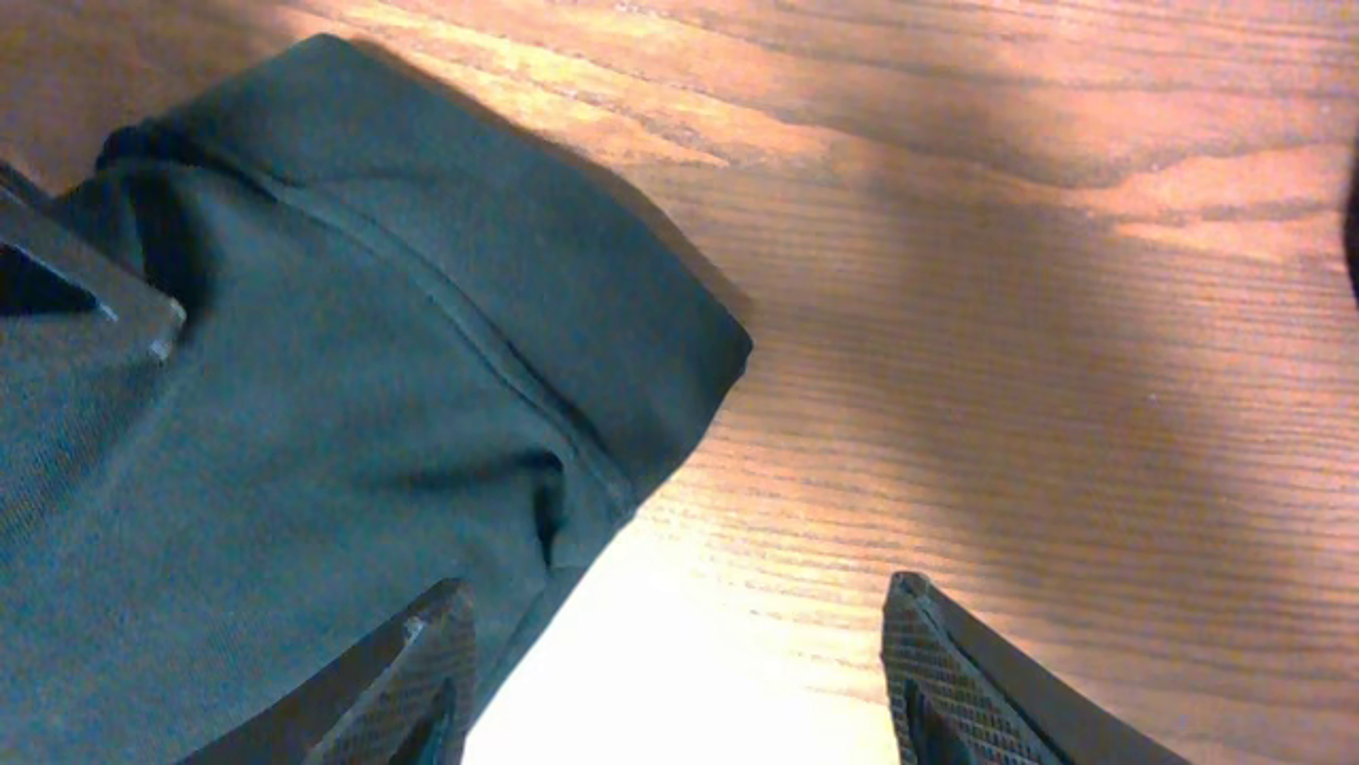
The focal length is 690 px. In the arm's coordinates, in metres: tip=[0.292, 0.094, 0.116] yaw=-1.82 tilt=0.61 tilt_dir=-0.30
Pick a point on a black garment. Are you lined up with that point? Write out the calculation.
Black garment: pixel (440, 383)
Spot straight below the gripper: (660, 560)
Offset right in the picture: about -0.068 m
Offset up in the picture: about 0.054 m
Picture right, in the arm's axes = (cos(yaw), sin(yaw)) = (cos(-1.82), sin(-1.82)) = (-0.247, -0.969)
Picture up, in the arm's axes = (-sin(yaw), cos(yaw)) = (0.969, -0.247)
Move = offset right * picture right + offset up * picture up = -0.068 * (-0.247, -0.969) + 0.054 * (0.969, -0.247) = (0.069, 0.053) m
Target = tip + move = (0.292, 0.094) + (0.069, 0.053) = (0.361, 0.147) m
Distance to move = sqrt(0.069^2 + 0.053^2) = 0.087 m
Lined up (within 0.02 m)? 0.087 >= 0.02, so no
